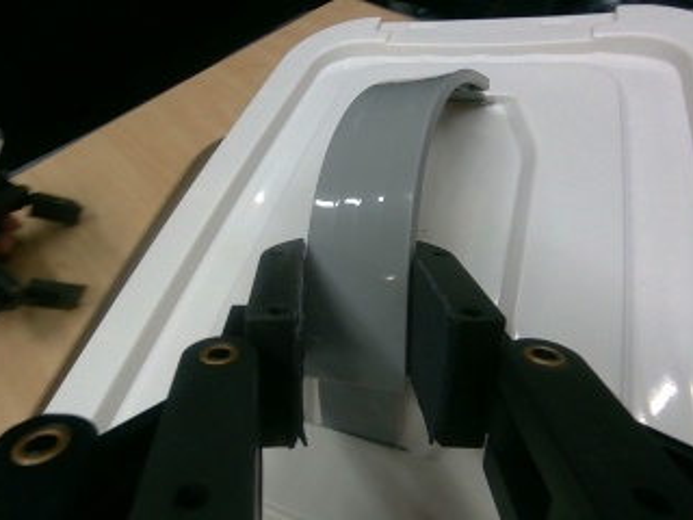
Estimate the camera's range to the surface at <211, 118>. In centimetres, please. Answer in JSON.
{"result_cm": 48.1}

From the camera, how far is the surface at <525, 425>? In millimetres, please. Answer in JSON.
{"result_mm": 65}

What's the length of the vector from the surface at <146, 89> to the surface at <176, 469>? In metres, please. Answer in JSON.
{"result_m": 0.752}

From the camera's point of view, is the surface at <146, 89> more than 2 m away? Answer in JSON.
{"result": false}

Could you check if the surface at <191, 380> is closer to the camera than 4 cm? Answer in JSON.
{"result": false}

